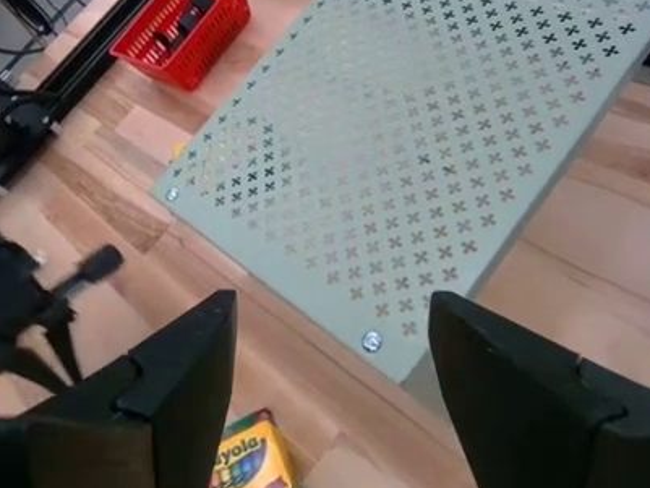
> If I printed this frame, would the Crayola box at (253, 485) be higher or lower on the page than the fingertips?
lower
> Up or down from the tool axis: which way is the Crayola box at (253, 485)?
down
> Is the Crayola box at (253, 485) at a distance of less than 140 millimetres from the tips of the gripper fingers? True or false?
false
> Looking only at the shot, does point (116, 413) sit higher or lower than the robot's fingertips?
lower
